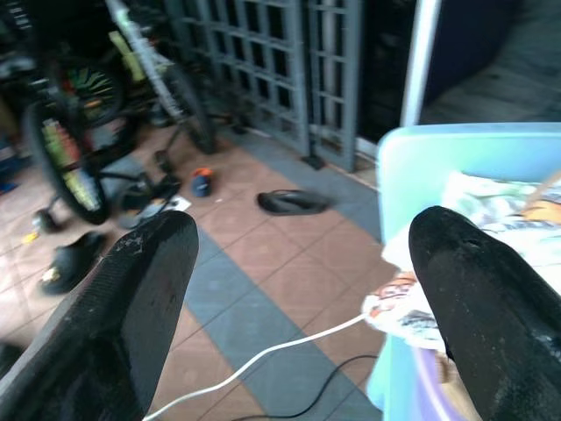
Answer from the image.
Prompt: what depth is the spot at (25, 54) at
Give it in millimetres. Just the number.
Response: 1090

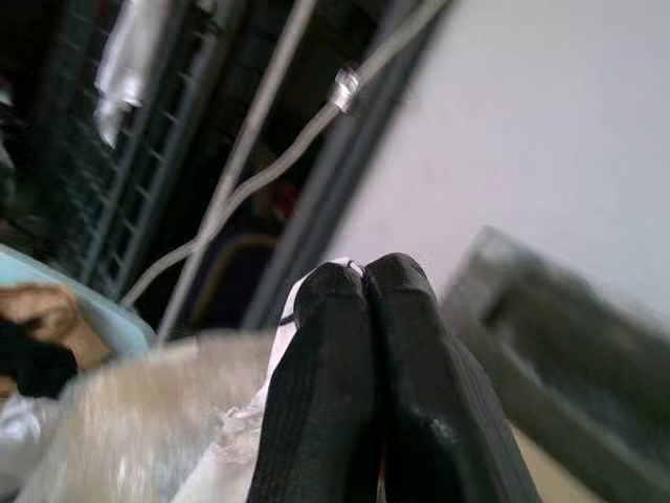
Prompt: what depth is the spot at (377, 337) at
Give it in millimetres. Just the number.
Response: 70

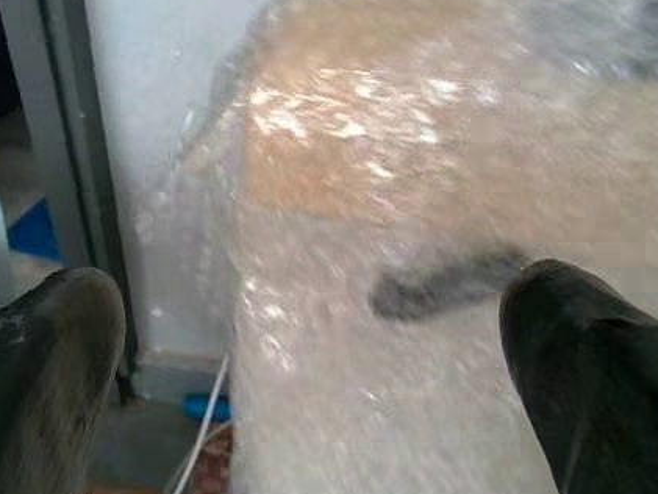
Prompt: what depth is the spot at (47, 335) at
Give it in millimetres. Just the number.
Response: 71

